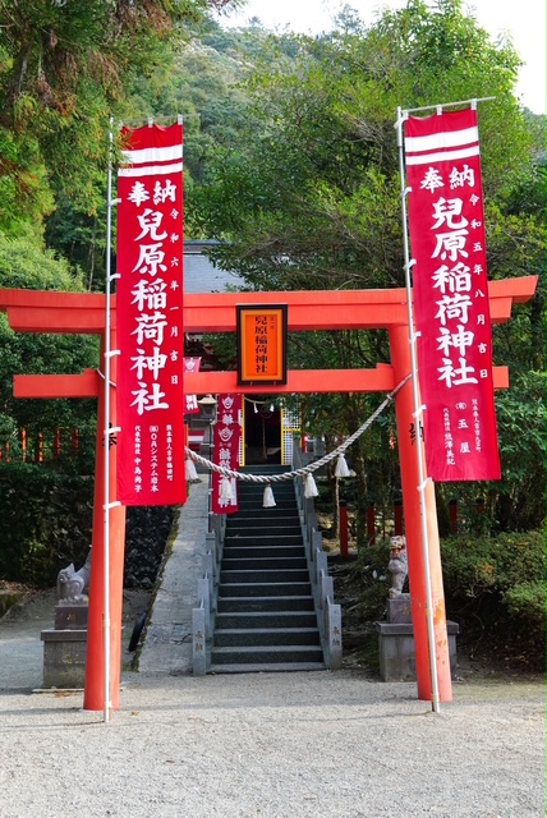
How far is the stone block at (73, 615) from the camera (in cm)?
1040.6
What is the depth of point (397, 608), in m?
10.18
